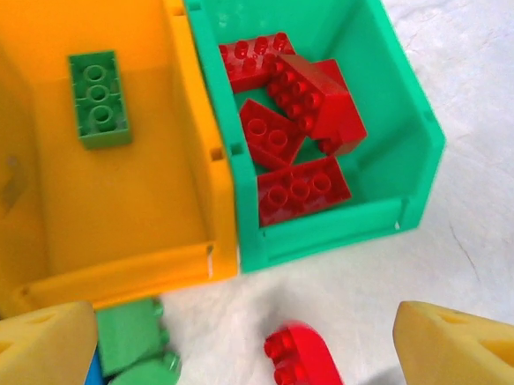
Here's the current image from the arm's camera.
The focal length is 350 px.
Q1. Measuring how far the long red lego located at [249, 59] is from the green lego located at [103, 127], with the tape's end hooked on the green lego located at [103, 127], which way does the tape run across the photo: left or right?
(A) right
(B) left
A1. (A)

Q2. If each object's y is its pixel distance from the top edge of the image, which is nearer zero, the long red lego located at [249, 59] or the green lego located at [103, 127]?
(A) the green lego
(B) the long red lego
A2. (B)

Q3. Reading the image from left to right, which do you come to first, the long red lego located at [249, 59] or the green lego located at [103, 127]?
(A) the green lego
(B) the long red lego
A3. (A)

